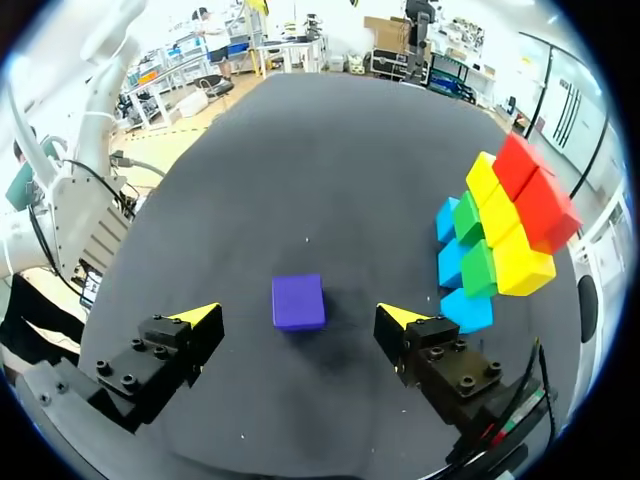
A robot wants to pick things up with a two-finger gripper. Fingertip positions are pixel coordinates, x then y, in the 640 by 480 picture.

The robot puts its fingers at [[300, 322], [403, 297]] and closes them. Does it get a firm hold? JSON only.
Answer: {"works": false, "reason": "finger_hits_object"}

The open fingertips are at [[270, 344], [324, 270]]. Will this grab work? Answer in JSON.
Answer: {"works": true}

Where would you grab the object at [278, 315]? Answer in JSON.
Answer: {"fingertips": [[262, 310], [339, 305]]}

